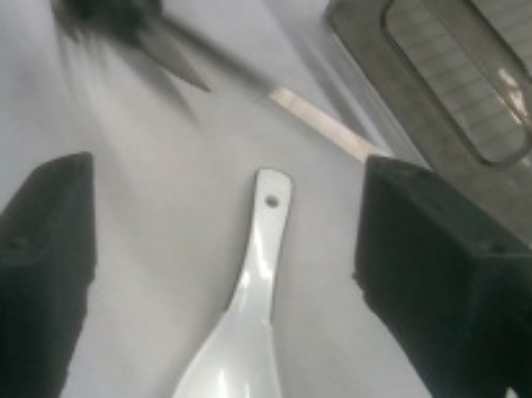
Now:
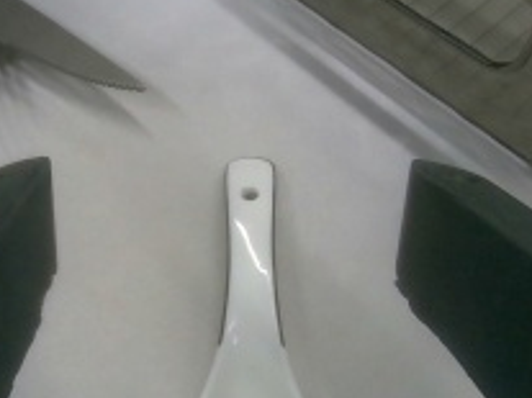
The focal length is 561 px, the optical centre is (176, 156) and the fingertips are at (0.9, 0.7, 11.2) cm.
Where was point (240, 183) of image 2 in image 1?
[266, 190]
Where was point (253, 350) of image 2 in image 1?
[248, 323]
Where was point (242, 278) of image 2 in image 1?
[251, 270]
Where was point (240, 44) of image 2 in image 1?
[288, 69]
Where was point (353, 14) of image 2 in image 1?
[384, 73]
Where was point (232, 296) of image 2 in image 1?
[241, 283]
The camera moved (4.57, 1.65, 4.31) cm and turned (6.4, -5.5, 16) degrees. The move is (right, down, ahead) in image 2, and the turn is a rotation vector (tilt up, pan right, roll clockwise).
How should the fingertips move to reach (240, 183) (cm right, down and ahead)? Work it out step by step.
In image 1: (266, 190)
Lens distortion: small
Without the rotation = (266, 190) rotated by (-6.4, 5.5, -16) degrees = (338, 219)
Disparity in x = 338 - 240 = 98 px
Pixels from centre = 338 - 176 = 162 px
Depth = (focal length × move right - pixels from centre × move ahead) / disparity = (561 × 4.57 - 162 × 4.31) / 98 = (2563.77 - 698.22) / 98 = 1865.55 / 98 = 19.0 cm
Right of the camera = (x - centre x) × depth / focal length = (240 - 176) × 19.0 / 561 = 2.2 cm
Down from the camera = (y - centre y) × depth / focal length = (183 - 156) × 19.0 / 561 = 0.9 cm
From the fingertips = (right, down, depth) - fingertips = (2.2, 0.9, 19.0) - (0.9, 0.7, 11.2) = (1.3, 0.2, 7.8) cm
Between the fingers? no
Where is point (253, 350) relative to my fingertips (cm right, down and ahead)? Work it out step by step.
In image 1: (248, 323)
Lens distortion: small
Without the rotation = (248, 323) rotated by (-6.4, 5.5, -16) degrees = (362, 361)
Disparity in x = 362 - 253 = 109 px
Pixels from centre = 362 - 176 = 186 px
Depth = (focal length × move right - pixels from centre × move ahead) / disparity = (561 × 4.57 - 186 × 4.31) / 109 = (2563.77 - 801.66) / 109 = 1762.11 / 109 = 16.2 cm
Right of the camera = (x - centre x) × depth / focal length = (253 - 176) × 16.2 / 561 = 2.2 cm
Down from the camera = (y - centre y) × depth / focal length = (350 - 156) × 16.2 / 561 = 5.6 cm
From the fingertips = (right, down, depth) - fingertips = (2.2, 5.6, 16.2) - (0.9, 0.7, 11.2) = (1.3, 4.9, 5.0) cm
Between the fingers? no
